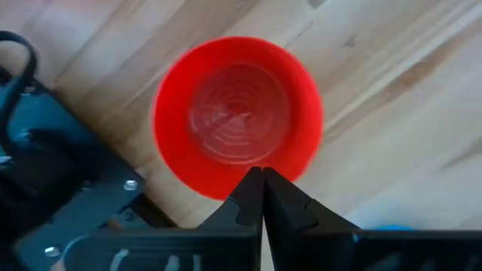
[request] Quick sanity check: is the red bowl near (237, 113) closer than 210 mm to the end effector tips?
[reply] yes
